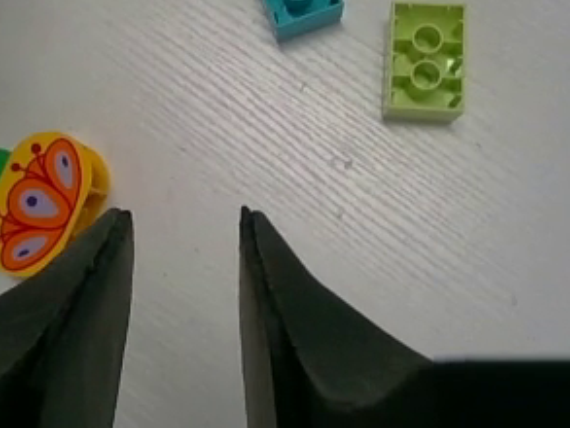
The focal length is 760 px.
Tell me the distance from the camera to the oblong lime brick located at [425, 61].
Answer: about 328 mm
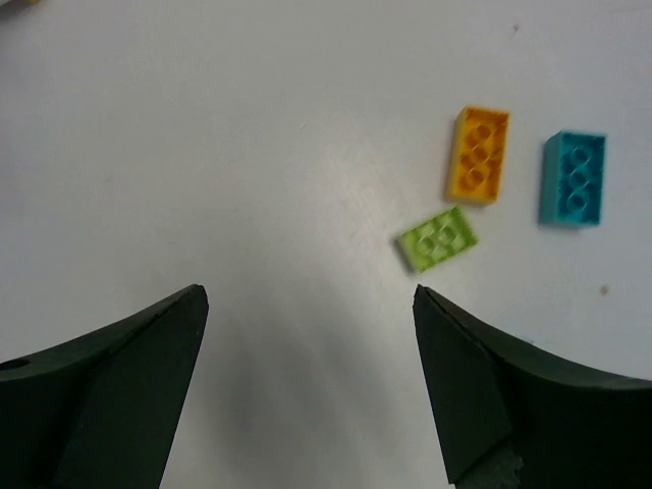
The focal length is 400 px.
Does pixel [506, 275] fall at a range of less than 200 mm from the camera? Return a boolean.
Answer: false
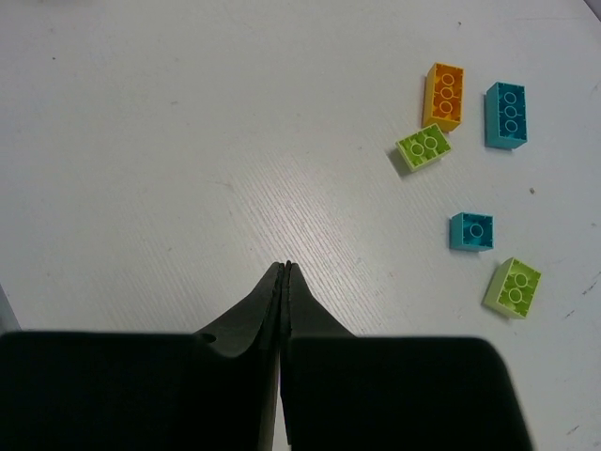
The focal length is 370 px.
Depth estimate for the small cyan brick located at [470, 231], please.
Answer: about 340 mm
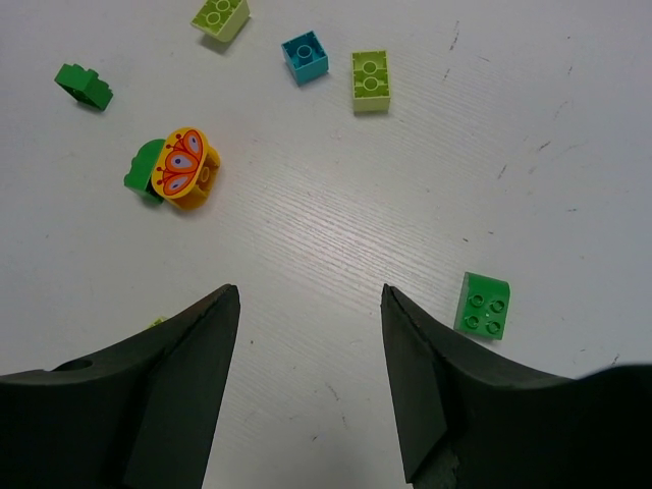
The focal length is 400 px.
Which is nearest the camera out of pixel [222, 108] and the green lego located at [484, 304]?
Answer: the green lego located at [484, 304]
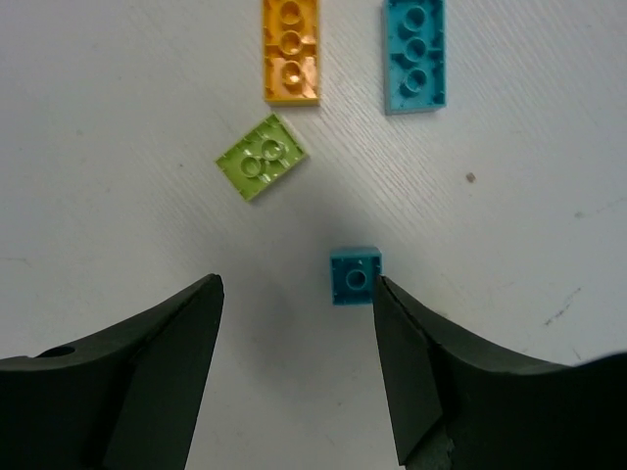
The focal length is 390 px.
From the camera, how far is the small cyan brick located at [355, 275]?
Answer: about 240 mm
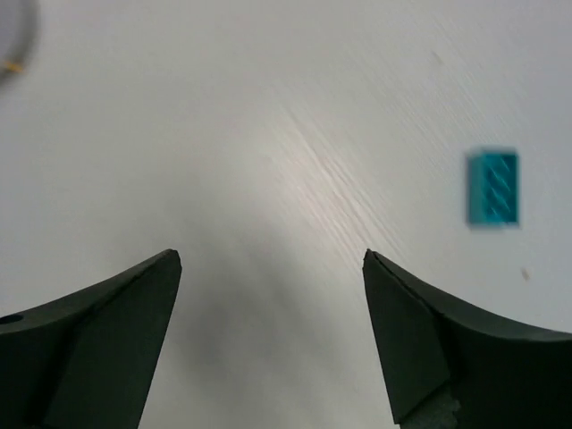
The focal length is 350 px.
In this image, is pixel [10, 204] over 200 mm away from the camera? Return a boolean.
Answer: true
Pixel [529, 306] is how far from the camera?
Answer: about 309 mm
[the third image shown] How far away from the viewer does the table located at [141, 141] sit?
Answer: about 346 mm
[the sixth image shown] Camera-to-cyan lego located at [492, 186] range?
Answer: about 293 mm
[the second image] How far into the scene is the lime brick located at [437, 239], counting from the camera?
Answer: about 272 mm
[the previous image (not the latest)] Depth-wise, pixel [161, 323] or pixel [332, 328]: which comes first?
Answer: pixel [161, 323]
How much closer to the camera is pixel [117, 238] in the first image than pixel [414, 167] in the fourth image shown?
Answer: 210 mm
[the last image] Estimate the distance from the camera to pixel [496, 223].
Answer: about 291 mm
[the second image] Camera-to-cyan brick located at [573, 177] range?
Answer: about 275 mm
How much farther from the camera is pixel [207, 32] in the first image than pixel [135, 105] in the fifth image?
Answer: 107 mm
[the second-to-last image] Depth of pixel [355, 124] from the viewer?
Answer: about 240 mm
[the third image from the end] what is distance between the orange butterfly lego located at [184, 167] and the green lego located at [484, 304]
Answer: about 258 mm
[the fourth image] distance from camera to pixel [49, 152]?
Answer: about 371 mm
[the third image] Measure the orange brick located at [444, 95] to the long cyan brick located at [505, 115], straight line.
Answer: about 64 mm
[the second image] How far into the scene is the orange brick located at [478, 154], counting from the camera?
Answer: about 275 mm
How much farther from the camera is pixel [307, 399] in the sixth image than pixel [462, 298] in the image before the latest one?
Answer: 46 mm
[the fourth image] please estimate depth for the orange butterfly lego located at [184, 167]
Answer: about 324 mm
